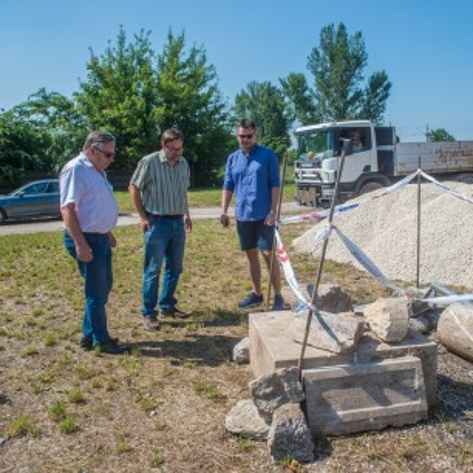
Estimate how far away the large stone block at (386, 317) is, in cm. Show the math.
Edges: (363, 315), (409, 315)
Actual size ≈ 30.4 cm
Size in the image = 409 − 363 = 46 px
Focal length ≈ 560 px
Depth = focal length × actual size ÷ size in the image = 560 × 30.4 ÷ 46 = 370.1 cm
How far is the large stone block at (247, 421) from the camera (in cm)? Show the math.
Edges: (224, 425), (269, 425)
Actual size ≈ 27.4 cm
Size in the image = 269 − 224 = 45 px
Depth = focal length × actual size ÷ size in the image = 560 × 27.4 ÷ 45 = 341.0 cm
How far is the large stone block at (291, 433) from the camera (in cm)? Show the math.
Edges: (298, 403), (298, 462)
Actual size ≈ 32.4 cm
Size in the image = 462 − 403 = 59 px
Depth = focal length × actual size ÷ size in the image = 560 × 32.4 ÷ 59 = 307.5 cm
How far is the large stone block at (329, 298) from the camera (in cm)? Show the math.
Edges: (308, 297), (351, 297)
Actual size ≈ 34.4 cm
Size in the image = 351 − 308 = 43 px
Depth = focal length × actual size ÷ size in the image = 560 × 34.4 ÷ 43 = 448.0 cm
